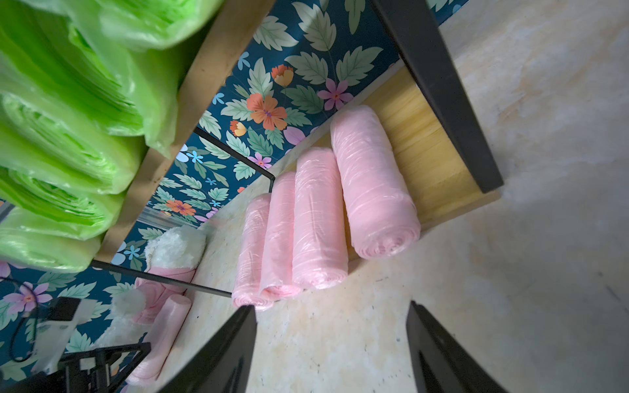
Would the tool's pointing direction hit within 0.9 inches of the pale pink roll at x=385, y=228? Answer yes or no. no
